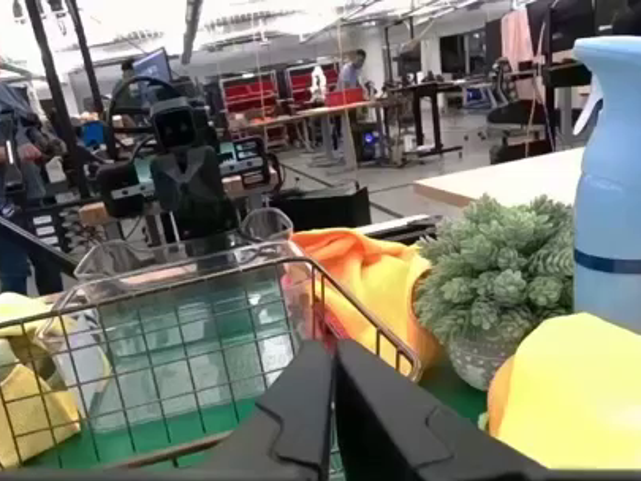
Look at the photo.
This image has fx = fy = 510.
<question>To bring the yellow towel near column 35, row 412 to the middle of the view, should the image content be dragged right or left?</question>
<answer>Right</answer>
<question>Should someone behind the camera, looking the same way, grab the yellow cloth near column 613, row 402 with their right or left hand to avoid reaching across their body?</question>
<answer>Right</answer>
